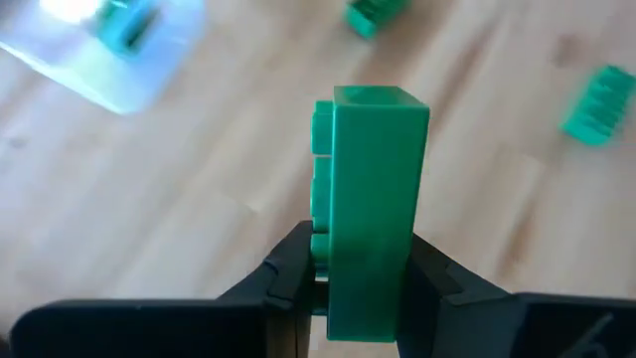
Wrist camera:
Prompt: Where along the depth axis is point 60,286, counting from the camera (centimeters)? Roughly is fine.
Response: The depth is 24 cm.

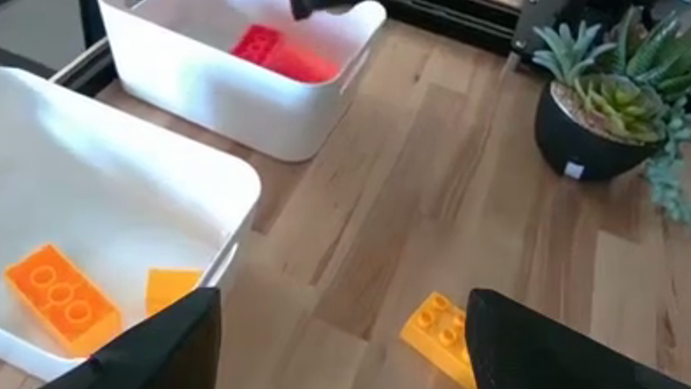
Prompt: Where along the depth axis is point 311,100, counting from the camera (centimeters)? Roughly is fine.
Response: The depth is 39 cm.

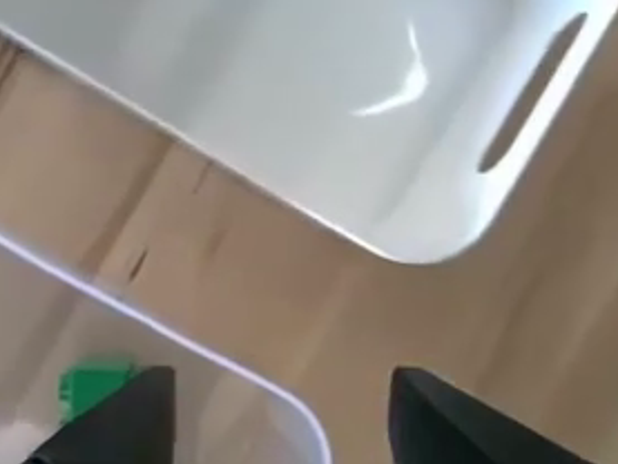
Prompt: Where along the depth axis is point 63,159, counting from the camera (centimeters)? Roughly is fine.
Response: The depth is 27 cm.

